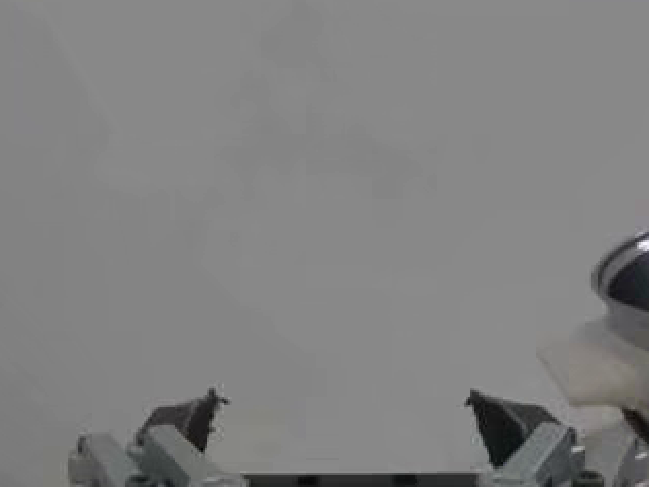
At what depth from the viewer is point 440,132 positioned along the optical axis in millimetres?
619

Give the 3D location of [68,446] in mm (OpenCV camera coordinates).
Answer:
(-256, 203, 664)

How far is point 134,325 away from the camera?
2.115 feet

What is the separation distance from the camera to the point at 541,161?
24.51 inches

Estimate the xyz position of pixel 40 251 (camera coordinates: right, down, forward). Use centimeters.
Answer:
(-27.0, 0.8, 63.3)

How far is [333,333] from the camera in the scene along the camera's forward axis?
2.125 feet

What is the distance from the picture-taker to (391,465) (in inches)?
26.36

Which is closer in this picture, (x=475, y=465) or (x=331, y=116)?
(x=331, y=116)

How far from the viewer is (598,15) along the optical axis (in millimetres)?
603

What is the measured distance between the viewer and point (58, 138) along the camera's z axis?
24.34 inches

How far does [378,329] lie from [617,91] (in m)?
0.306

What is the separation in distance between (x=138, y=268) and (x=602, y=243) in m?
0.436

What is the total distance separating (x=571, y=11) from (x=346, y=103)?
0.705 ft

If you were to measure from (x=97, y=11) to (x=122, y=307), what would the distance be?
10.71 inches

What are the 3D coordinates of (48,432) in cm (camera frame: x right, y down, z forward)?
(-27.5, 18.8, 66.1)

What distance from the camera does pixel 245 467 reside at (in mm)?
670

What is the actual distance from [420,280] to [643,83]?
267 millimetres

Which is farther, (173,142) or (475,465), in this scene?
(475,465)

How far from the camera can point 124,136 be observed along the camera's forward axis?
2.028 ft

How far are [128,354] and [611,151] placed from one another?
0.491 m
